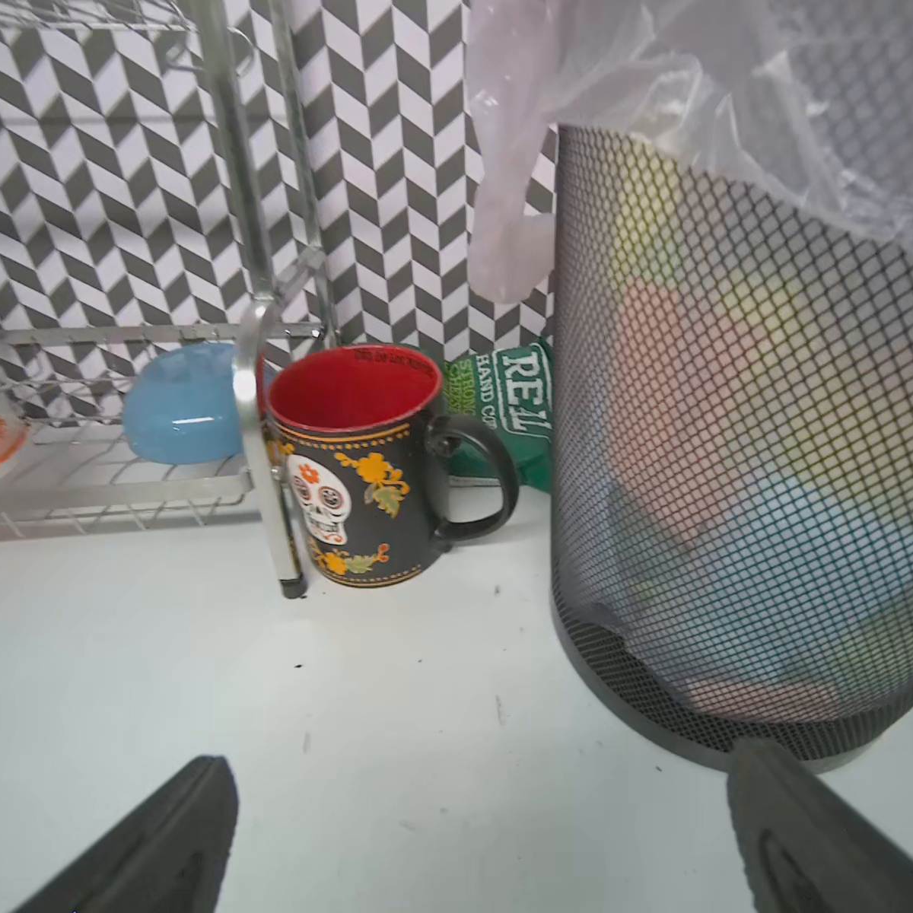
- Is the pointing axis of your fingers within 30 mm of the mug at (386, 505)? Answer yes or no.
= No.
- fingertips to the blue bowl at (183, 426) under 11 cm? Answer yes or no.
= No.
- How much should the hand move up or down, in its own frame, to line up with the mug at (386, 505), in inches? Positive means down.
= 2.1
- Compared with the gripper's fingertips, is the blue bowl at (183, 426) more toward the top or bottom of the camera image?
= Top.
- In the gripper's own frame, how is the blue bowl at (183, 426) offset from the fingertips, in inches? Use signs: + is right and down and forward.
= [-6.1, 1.3, 9.3]
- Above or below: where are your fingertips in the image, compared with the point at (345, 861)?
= Above.
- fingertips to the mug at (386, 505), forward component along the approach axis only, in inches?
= 7.0
